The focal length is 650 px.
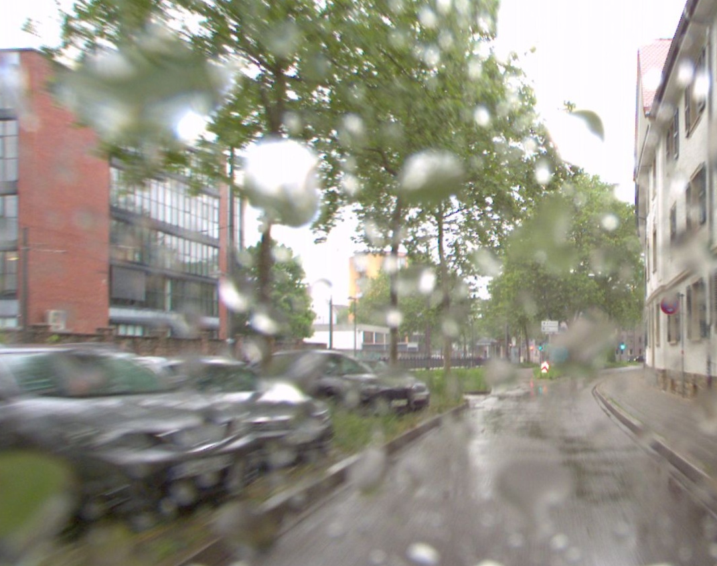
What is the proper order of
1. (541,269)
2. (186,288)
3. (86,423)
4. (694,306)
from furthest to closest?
(186,288) → (541,269) → (694,306) → (86,423)

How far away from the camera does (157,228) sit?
5095cm

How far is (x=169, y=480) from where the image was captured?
5.75 meters

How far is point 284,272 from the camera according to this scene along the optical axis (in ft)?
204

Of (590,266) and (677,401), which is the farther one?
(590,266)

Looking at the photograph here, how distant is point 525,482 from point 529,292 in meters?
48.8

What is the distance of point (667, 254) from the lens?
21870 millimetres

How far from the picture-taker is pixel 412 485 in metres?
6.85

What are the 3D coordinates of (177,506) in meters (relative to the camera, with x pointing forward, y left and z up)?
(5.77, 1.41, -1.84)

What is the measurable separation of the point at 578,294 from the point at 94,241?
3466cm

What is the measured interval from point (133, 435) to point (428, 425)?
8325 millimetres

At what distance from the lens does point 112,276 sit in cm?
4647

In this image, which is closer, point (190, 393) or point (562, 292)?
point (190, 393)

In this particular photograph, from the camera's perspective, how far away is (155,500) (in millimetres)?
5868

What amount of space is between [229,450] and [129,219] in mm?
44019

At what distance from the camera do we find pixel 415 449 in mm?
9444

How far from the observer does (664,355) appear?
2154 centimetres

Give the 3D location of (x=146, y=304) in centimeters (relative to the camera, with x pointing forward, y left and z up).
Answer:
(4918, 1341, -172)

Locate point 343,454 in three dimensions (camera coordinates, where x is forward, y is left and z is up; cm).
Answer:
(839, 13, -215)

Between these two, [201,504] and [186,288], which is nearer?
[201,504]

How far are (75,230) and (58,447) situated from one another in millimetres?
40781

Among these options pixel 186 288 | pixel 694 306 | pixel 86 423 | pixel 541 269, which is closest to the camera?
pixel 86 423

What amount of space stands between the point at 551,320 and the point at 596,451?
43222 mm
